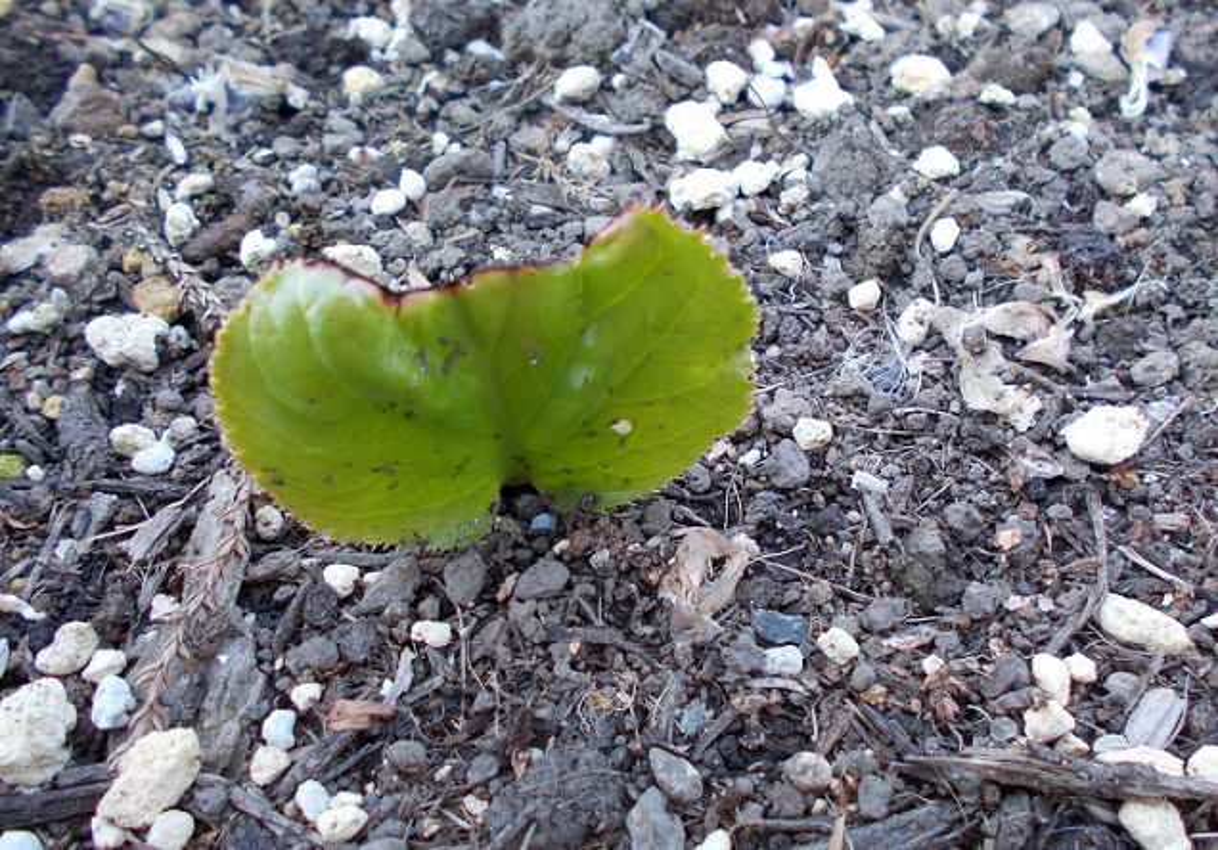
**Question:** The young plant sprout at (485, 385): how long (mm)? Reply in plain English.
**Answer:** I'd guess 57 mm.

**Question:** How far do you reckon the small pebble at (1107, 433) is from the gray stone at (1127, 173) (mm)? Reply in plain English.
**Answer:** approx 55 mm

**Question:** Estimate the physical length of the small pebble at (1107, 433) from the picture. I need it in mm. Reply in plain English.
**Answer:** I'd put the small pebble at (1107, 433) at 11 mm.

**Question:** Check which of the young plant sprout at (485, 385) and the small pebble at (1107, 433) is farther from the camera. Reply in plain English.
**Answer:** The small pebble, it's more distant.

